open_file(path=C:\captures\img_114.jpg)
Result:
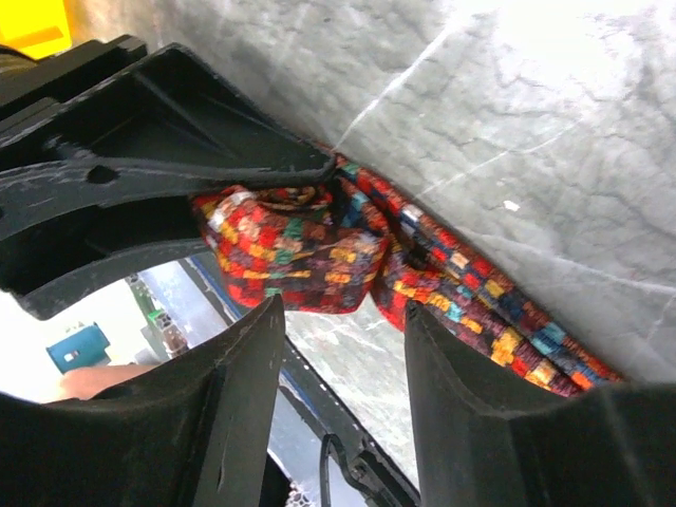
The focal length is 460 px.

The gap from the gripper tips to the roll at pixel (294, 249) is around 0.03 m.
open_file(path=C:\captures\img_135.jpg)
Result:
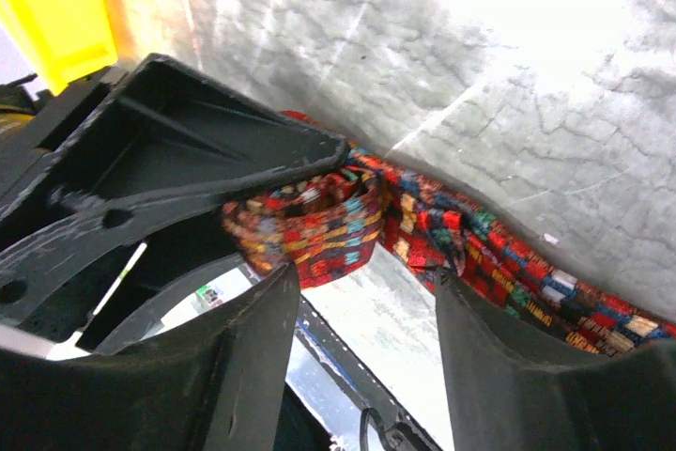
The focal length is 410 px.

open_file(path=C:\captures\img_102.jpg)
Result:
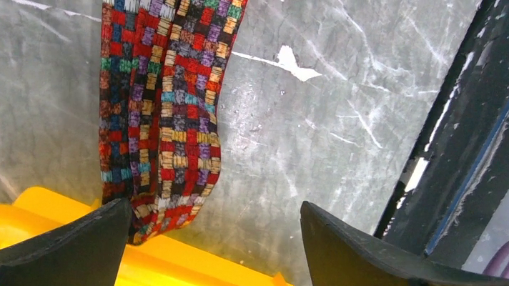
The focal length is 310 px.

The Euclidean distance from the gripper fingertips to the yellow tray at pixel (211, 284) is 0.05 m.
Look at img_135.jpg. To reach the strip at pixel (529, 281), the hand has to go right.
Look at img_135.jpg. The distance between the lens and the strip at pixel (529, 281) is 0.13 m.
